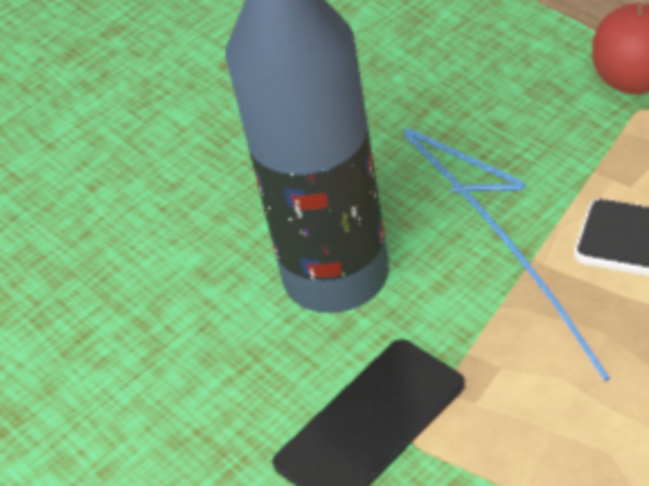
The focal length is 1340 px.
Q: Is the point at column 194, row 129 located more distant from the camera compared to the point at column 262, row 23? Write 1 for yes and 0 for no.
A: 1
Q: I want to know how far the point at column 411, row 448 is from the camera.
A: Seen from the camera, the point at column 411, row 448 lies at a depth of 37.9 inches.
Q: Check whether the point at column 73, row 12 lies at a greater depth than the point at column 242, row 75. Write 1 for yes and 0 for no.
A: 1
Q: Please tell me the depth of the point at column 467, row 365 as seen from the camera.
A: The camera sees the point at column 467, row 365 at a depth of 39.5 inches.
Q: Could you estimate how far the point at column 636, row 79 is from the camera?
A: From where the picture was taken, the point at column 636, row 79 is about 44.8 inches away.
